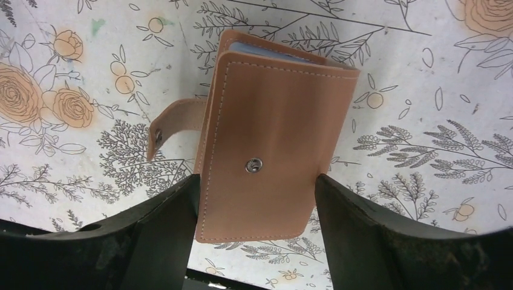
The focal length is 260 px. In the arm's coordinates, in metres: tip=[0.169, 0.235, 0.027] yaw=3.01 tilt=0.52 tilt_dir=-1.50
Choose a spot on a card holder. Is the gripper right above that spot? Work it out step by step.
Card holder: at (271, 113)
Where the gripper would land: (257, 180)
Error right in the image ≈ 0.009 m
Error up in the image ≈ 0.043 m
Image right, in the arm's axes = (cos(yaw), sin(yaw)) = (cos(3.01), sin(3.01)) = (-0.991, 0.131)
Image up, in the arm's axes = (-sin(yaw), cos(yaw)) = (-0.131, -0.991)
Move = error right * image right + error up * image up = 0.009 * (-0.991, 0.131) + 0.043 * (-0.131, -0.991) = (-0.015, -0.041) m
Target = tip + move = (0.169, 0.235) + (-0.015, -0.041) = (0.154, 0.194) m
Distance to move = sqrt((-0.015)^2 + (-0.041)^2) = 0.044 m
Lined up (within 0.02 m)? 0.044 >= 0.02, so no
